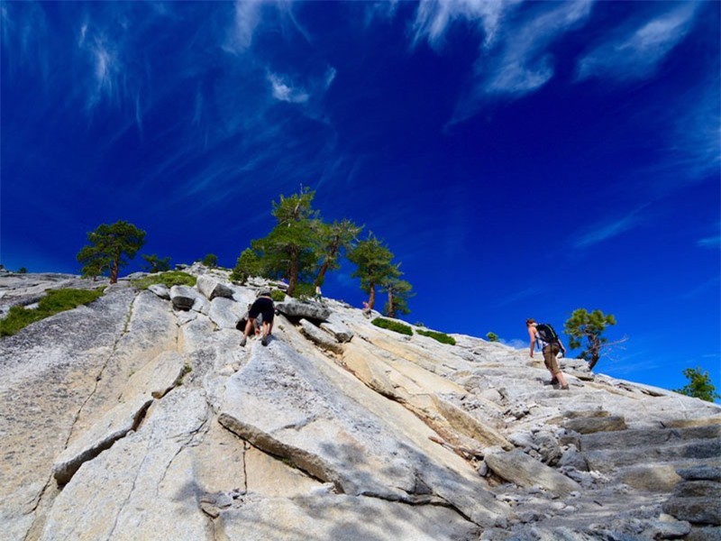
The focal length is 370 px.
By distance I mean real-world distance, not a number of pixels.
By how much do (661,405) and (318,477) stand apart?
13281mm

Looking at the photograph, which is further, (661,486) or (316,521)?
(661,486)

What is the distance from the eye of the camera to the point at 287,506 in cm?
652

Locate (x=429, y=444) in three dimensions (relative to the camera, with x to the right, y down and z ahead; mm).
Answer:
(1988, 5002, 10797)

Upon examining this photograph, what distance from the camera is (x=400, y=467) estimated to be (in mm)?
8172

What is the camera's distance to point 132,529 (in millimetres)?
5953

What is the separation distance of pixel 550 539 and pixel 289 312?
15.0 m

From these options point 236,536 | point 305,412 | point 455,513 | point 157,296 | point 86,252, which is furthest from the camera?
point 86,252

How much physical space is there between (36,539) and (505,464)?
31.9 feet

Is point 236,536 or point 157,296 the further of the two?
point 157,296

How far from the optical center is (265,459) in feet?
27.4

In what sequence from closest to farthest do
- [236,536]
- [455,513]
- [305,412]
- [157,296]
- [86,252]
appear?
1. [236,536]
2. [455,513]
3. [305,412]
4. [157,296]
5. [86,252]

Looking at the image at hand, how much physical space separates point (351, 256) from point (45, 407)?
41856 mm

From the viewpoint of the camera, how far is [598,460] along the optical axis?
10.2 metres

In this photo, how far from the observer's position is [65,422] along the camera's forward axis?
906 centimetres

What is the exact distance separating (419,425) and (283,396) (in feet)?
15.9

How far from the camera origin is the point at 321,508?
6.59 metres

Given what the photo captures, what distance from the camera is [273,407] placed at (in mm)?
9477

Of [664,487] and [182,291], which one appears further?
[182,291]

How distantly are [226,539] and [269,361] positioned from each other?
235 inches

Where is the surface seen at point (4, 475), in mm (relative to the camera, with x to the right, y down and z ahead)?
(-6968, 4018, 7340)

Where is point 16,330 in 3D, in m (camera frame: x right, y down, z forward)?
(-11.10, 1.93, 12.09)

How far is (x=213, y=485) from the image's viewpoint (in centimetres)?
721
